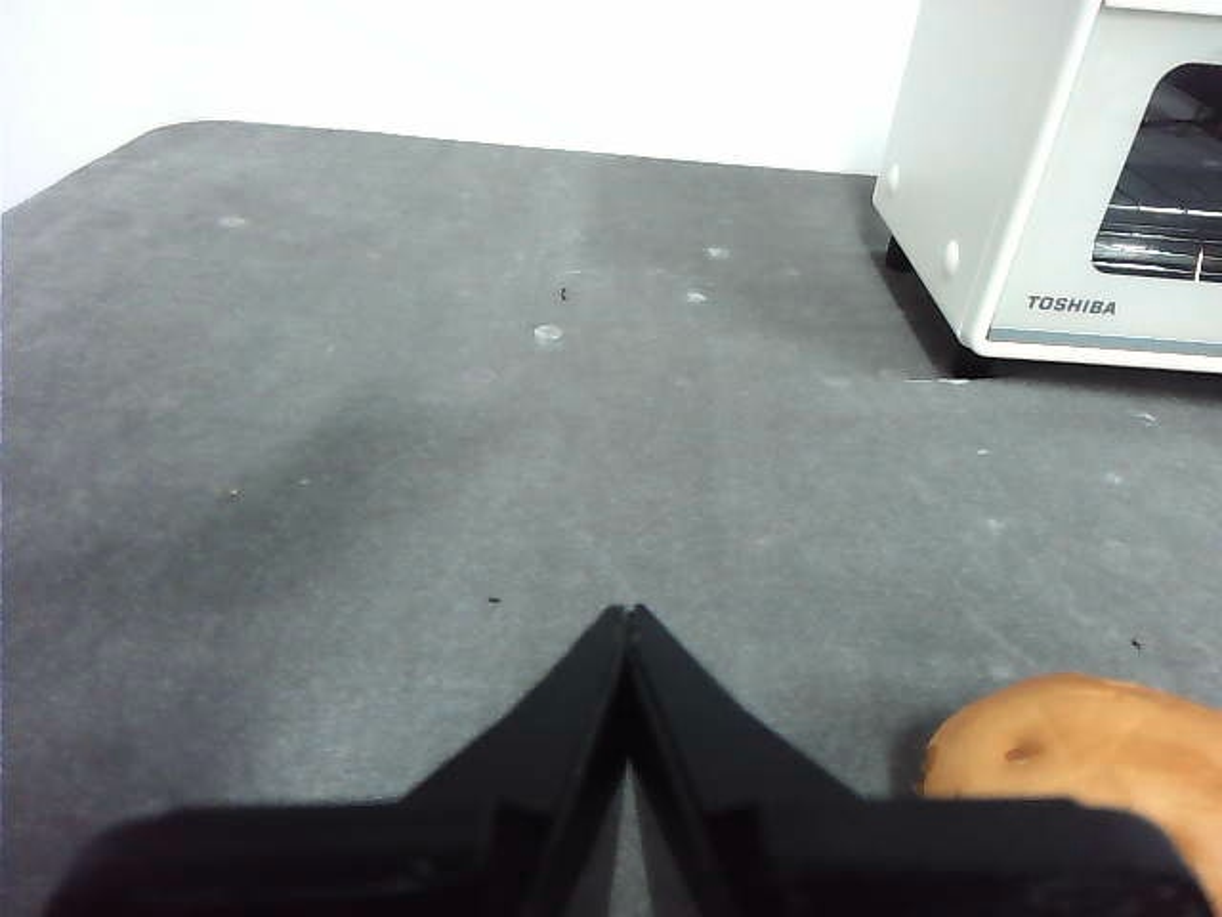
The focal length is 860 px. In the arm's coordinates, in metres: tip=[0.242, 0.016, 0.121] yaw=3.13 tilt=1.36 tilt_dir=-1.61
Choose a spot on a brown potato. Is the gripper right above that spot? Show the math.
Brown potato: pixel (1110, 744)
Where the gripper would land: below the image
Offset right in the image ≈ 0.113 m
Offset up in the image ≈ 0.041 m
Image right, in the arm's axes = (cos(yaw), sin(yaw)) = (cos(3.13), sin(3.13)) = (-1.000, 0.012)
Image up, in the arm's axes = (-sin(yaw), cos(yaw)) = (-0.012, -1.000)
Move = offset right * image right + offset up * image up = 0.113 * (-1.000, 0.012) + 0.041 * (-0.012, -1.000) = (-0.113, -0.040) m
Target = tip + move = (0.242, 0.016) + (-0.113, -0.040) = (0.129, -0.024) m
Length of the move = sqrt((-0.113)^2 + (-0.040)^2) = 0.120 m
Lined up (within 0.02 m)? 0.120 >= 0.02, so no
